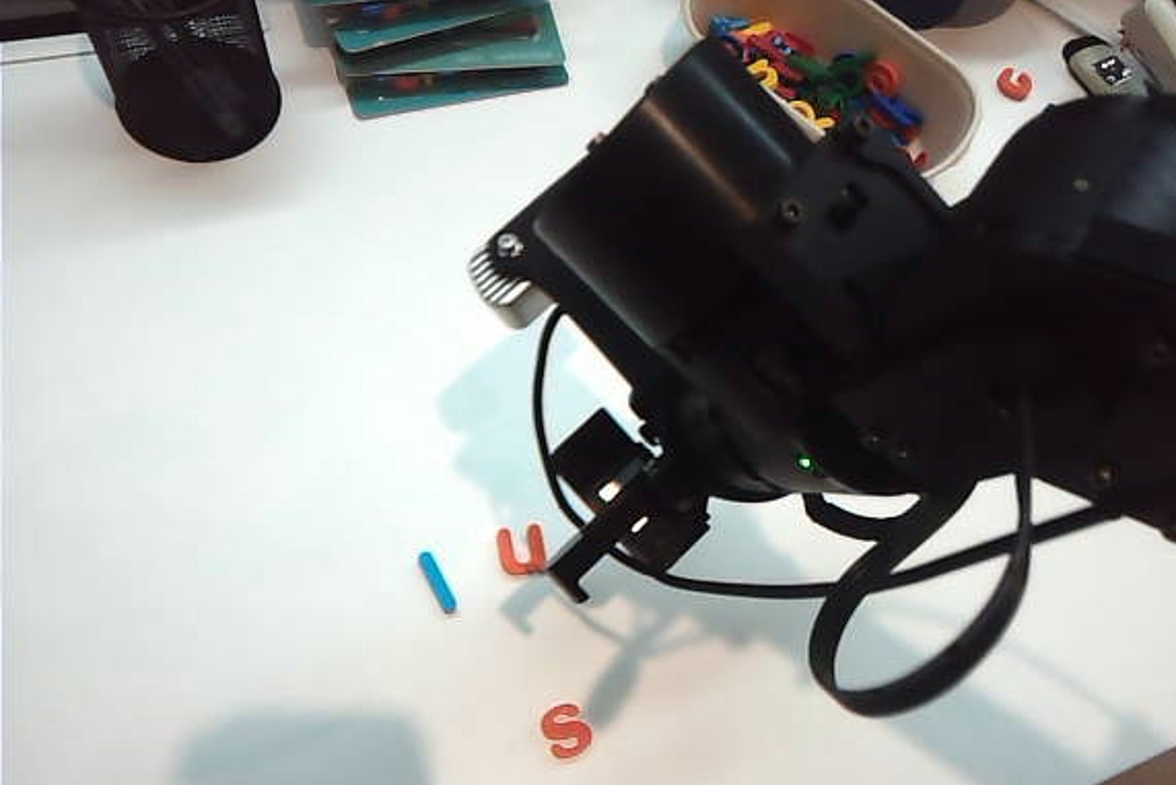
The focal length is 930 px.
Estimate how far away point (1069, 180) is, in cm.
15.7
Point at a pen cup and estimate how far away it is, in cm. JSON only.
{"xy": [176, 36], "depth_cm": 44.6}
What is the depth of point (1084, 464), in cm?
16.3
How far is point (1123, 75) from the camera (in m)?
0.655
